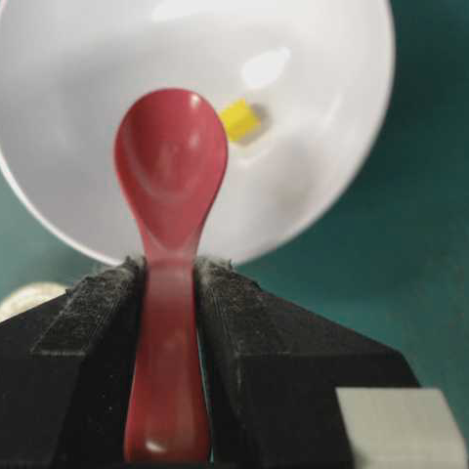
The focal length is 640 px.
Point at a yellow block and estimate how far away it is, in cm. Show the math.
Pixel: (239, 121)
Edge pixels: (228, 106), (246, 133)
Apparent size = √((246 − 228)² + (133 − 106)²) = 32 px
True size ≈ 1.3 cm
Distance = focal length × true size / apparent size = 640 × 1.3 / 32 = 26.0 cm
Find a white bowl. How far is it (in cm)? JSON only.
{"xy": [68, 63], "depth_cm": 26.3}
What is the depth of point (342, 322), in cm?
26.2
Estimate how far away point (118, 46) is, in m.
0.28
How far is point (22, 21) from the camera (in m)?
0.25
